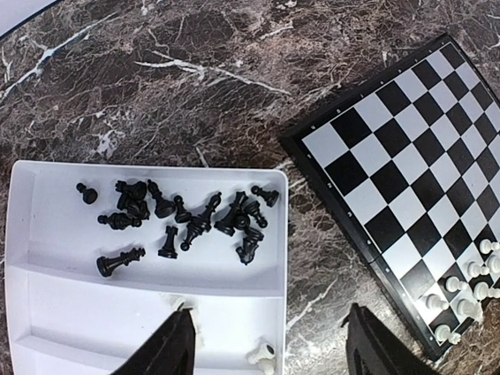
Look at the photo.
For the tool tip to get to the white tray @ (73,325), move it 7 in left, 6 in down and 3 in forward.
Relative to my fingers, the board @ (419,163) is on my right.
Right now, the white pawn @ (486,246) is 11 in from the gripper tips.
The along-axis distance from the fingertips to the board works out to 8 in.
